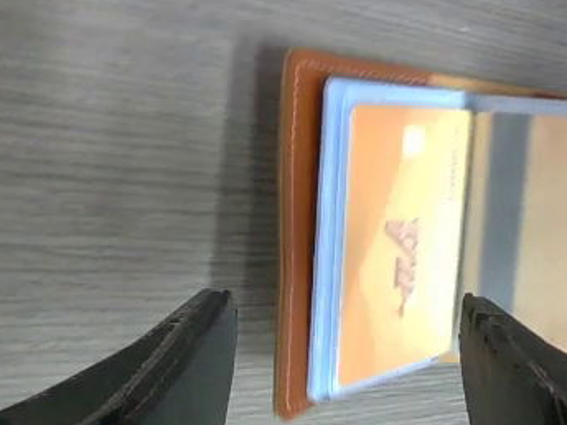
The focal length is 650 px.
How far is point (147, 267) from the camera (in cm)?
18.4
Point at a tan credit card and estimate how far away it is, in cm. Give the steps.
Location: (409, 157)
Opposite edges: (396, 369), (412, 108)
Size in the image = sqrt((412 - 396)^2 + (369 - 108)^2) = 261 px
Physical size: about 8.4 cm
Distance = focal length * physical size / size in the image = 650 * 8.4 / 261 = 20.9 cm
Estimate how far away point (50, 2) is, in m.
0.157
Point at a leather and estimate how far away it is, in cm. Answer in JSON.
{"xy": [310, 66], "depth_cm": 18.9}
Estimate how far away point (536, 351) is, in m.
0.107
